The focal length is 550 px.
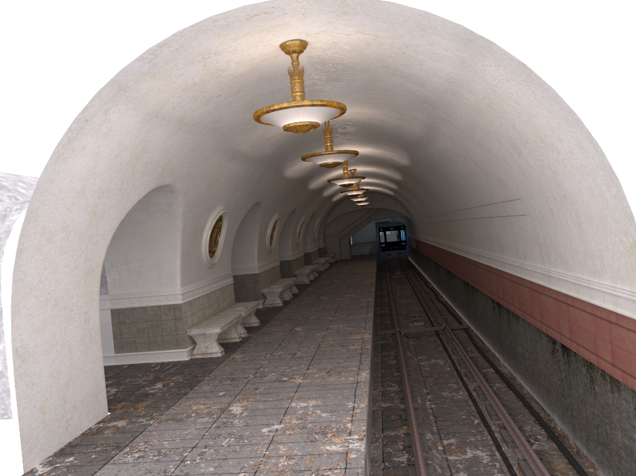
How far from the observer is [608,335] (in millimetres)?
5447

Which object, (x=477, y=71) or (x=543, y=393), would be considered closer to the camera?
(x=477, y=71)

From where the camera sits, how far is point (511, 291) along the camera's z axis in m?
9.42

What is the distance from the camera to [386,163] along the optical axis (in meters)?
16.4

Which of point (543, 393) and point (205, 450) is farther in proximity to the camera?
point (543, 393)

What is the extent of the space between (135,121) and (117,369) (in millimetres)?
4947

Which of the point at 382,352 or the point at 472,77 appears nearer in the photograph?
the point at 472,77

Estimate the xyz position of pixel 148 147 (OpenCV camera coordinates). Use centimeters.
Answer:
(-203, -108, 661)

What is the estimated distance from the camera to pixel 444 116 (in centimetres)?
776

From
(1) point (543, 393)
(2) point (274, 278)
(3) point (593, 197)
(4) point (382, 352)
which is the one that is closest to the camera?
(3) point (593, 197)

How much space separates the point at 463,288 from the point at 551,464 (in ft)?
30.9

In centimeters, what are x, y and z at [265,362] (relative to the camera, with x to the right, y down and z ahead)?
(-83, 196, 868)

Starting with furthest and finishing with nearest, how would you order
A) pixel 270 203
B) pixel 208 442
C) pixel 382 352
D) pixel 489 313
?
1. pixel 270 203
2. pixel 382 352
3. pixel 489 313
4. pixel 208 442

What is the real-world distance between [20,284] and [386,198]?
29133 millimetres

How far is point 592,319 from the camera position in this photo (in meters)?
5.82

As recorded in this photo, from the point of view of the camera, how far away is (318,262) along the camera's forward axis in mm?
27317

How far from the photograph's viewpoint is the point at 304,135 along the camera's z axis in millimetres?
11094

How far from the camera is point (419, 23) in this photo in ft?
16.1

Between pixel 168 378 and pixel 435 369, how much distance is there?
5.82m

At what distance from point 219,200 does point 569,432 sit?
276 inches

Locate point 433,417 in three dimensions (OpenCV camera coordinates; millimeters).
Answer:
(1834, 2863, 8770)

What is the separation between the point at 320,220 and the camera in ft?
94.5

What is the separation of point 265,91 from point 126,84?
2.53 metres
